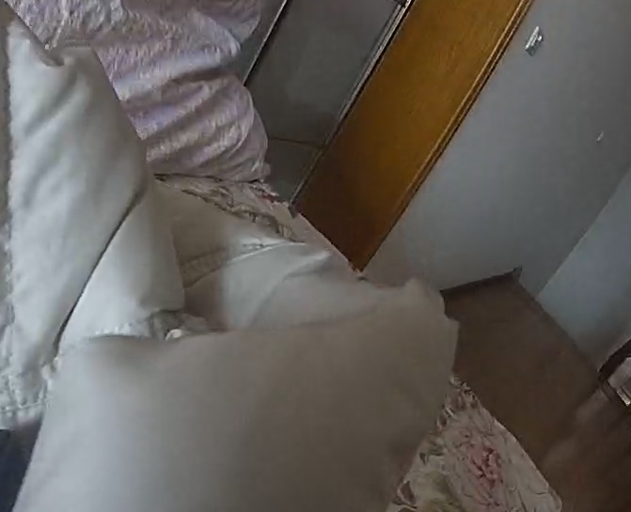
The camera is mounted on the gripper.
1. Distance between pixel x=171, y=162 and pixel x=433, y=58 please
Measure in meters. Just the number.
1.217
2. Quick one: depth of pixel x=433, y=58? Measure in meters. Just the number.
1.555
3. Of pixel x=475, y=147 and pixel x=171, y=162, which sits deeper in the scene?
pixel x=475, y=147
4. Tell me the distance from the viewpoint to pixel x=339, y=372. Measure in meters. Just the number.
0.080
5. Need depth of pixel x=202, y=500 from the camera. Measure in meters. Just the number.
0.063
